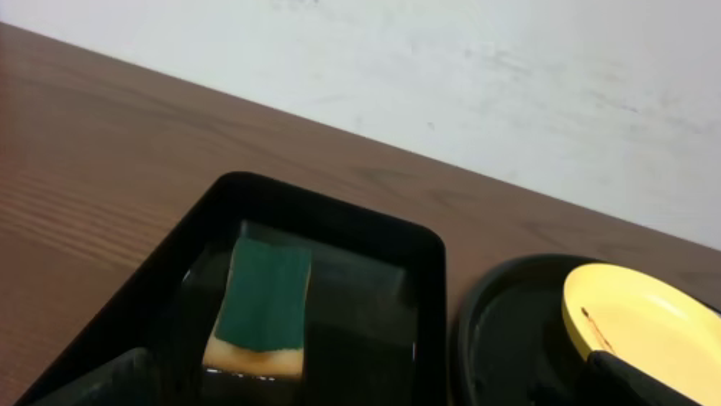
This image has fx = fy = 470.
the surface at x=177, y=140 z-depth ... 48.7 cm
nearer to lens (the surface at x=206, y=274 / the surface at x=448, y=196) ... the surface at x=206, y=274
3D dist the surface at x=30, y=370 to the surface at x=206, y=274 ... 11.6 cm
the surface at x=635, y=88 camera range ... 55.9 cm
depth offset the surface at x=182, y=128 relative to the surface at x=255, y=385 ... 24.1 cm
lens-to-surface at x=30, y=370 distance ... 24.4 cm
